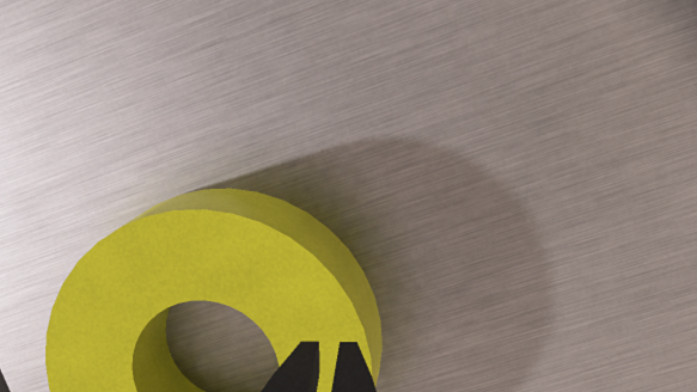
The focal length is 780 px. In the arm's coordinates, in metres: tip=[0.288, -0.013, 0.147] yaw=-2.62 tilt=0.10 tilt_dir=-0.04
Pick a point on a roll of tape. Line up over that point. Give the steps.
Roll of tape: pixel (196, 261)
Spot straight below the gripper: (370, 252)
Error right in the image ~ -0.034 m
Error up in the image ~ 0.003 m
Image right, in the arm's axes = (cos(yaw), sin(yaw)) = (cos(-2.62), sin(-2.62)) = (-0.867, -0.498)
Image up, in the arm's axes = (-sin(yaw), cos(yaw)) = (0.498, -0.867)
Move = error right * image right + error up * image up = -0.034 * (-0.867, -0.498) + 0.003 * (0.498, -0.867) = (0.031, 0.014) m
New position = tip + move = (0.288, -0.013) + (0.031, 0.014) = (0.319, 0.001) m
Distance to move = sqrt(0.031**2 + 0.014**2) = 0.034 m
Already lined up (within 0.02 m)? 0.034 >= 0.02, so no
